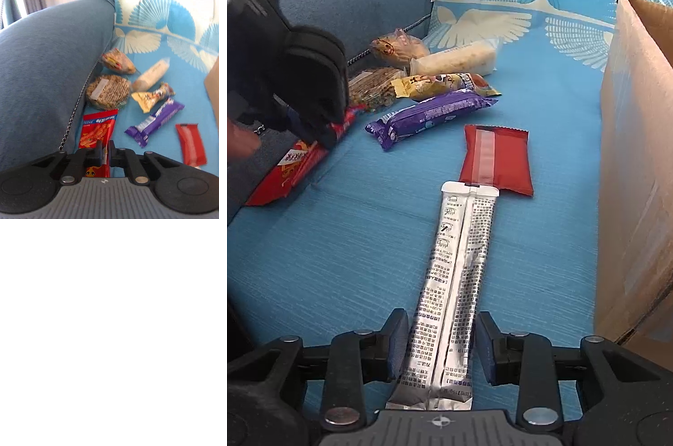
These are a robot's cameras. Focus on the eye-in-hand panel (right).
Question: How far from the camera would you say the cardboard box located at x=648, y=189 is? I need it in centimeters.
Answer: 12.7 cm.

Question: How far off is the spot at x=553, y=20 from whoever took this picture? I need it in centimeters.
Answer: 49.0 cm.

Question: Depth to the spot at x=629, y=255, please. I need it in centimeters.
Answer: 14.0 cm.

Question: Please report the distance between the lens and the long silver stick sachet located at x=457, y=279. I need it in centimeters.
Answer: 19.2 cm.

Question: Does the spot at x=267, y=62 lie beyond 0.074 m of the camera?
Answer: Yes.

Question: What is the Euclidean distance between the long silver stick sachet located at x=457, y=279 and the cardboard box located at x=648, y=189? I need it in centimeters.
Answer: 11.5 cm.

